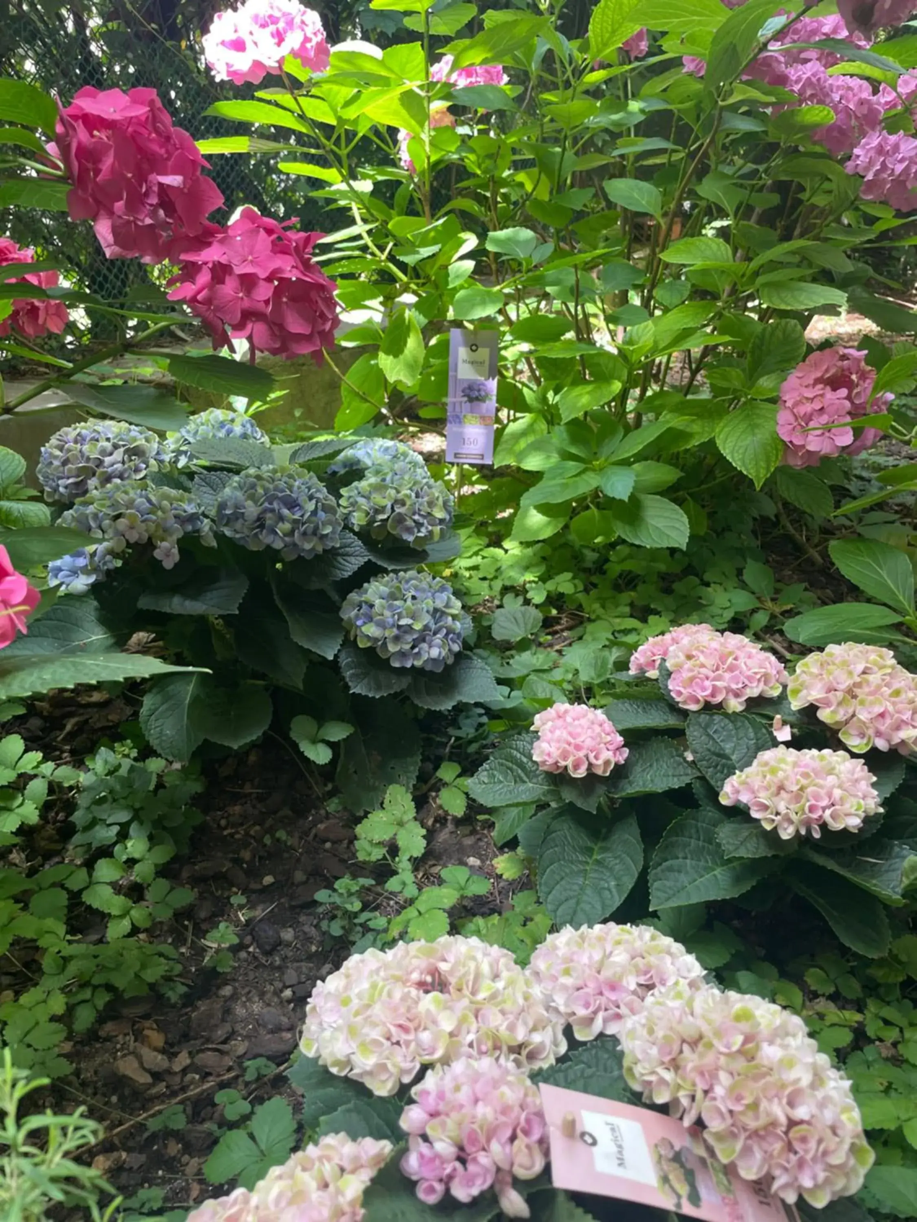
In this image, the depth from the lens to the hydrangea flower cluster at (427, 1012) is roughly 501 millimeters.
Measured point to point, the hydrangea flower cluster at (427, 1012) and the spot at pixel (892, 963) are 396 millimeters apart.
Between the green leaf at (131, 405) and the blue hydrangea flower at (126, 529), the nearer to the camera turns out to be the green leaf.
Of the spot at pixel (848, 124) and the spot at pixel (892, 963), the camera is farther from the spot at pixel (848, 124).
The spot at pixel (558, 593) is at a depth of 1200 millimeters.
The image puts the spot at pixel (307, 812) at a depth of 912 millimeters.
